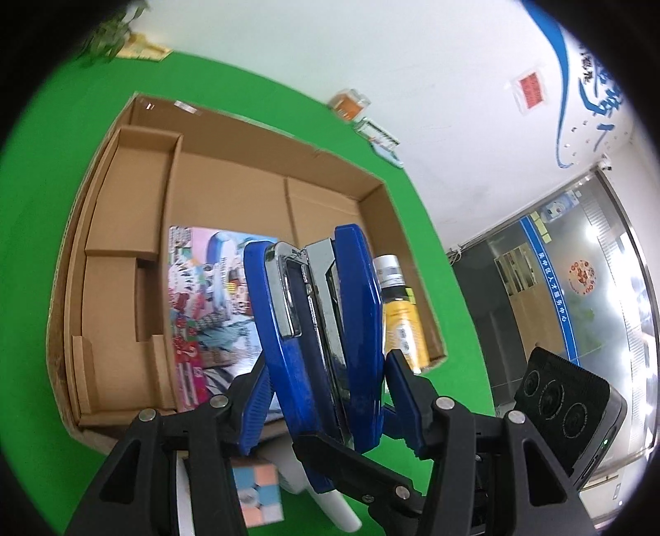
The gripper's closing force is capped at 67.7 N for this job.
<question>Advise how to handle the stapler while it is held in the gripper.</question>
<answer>Keep a firm, steady grip on its body so it doesn't slip or swing open.</answer>
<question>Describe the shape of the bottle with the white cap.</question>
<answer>Roughly cylindrical, with a narrower cap</answer>
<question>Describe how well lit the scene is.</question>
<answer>Brightly lit, with dark corners</answer>
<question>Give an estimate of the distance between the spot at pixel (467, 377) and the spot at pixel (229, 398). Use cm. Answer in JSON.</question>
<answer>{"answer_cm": 61.4}</answer>
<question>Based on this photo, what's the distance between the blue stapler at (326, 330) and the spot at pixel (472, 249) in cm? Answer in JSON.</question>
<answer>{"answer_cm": 265.1}</answer>
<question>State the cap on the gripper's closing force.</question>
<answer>The gripper's closing force is capped at 67.7 N.</answer>
